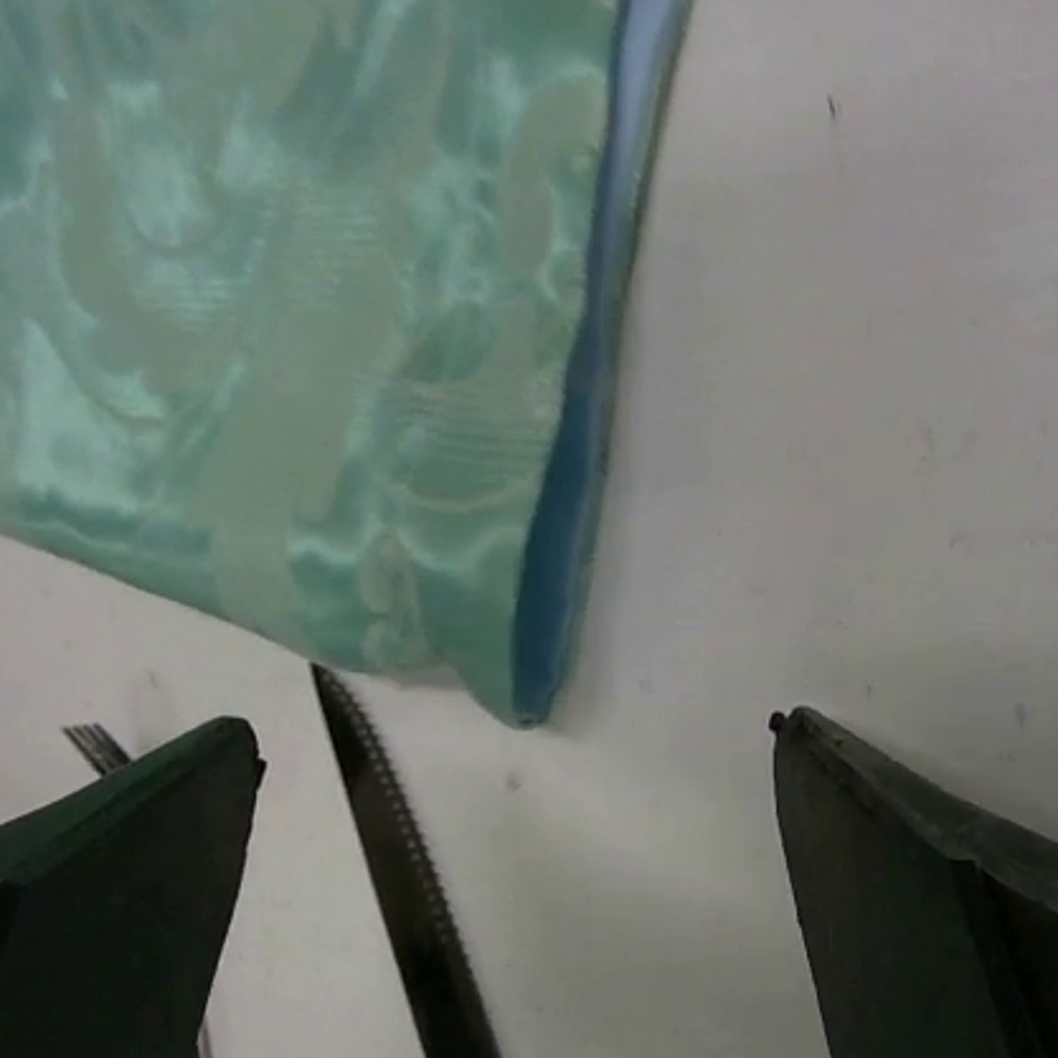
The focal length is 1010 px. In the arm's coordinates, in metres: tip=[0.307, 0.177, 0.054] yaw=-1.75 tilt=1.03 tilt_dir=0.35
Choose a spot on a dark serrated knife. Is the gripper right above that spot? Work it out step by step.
Dark serrated knife: at (455, 1036)
Going straight down, the gripper lands at: (660, 706)
Offset right in the picture ≈ -0.050 m
Offset up in the picture ≈ -0.075 m
Picture right, in the arm's axes = (cos(yaw), sin(yaw)) = (cos(-1.75), sin(-1.75)) = (-0.178, -0.984)
Picture up, in the arm's axes = (-sin(yaw), cos(yaw)) = (0.984, -0.178)
Move = offset right · picture right + offset up · picture up = -0.050 · (-0.178, -0.984) + (-0.075) · (0.984, -0.178) = (-0.065, 0.063) m
Target = tip + move = (0.307, 0.177) + (-0.065, 0.063) = (0.242, 0.240) m
Length of the move = √((-0.065)² + 0.063²) = 0.091 m
Lined up (within 0.02 m)? 0.091 ≥ 0.02, so no
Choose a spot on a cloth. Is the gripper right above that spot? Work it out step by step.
Cloth: at (206, 293)
Going straight down, the gripper lands at: (660, 706)
Offset right in the picture ≈ -0.126 m
Offset up in the picture ≈ 0.093 m
Picture right, in the arm's axes = (cos(yaw), sin(yaw)) = (cos(-1.75), sin(-1.75)) = (-0.178, -0.984)
Picture up, in the arm's axes = (-sin(yaw), cos(yaw)) = (0.984, -0.178)
Move = offset right · picture right + offset up · picture up = -0.126 · (-0.178, -0.984) + 0.093 · (0.984, -0.178) = (0.114, 0.107) m
Target = tip + move = (0.307, 0.177) + (0.114, 0.107) = (0.421, 0.284) m
Length of the move = √(0.114² + 0.107²) = 0.156 m
Lined up (within 0.02 m)? 0.156 ≥ 0.02, so no
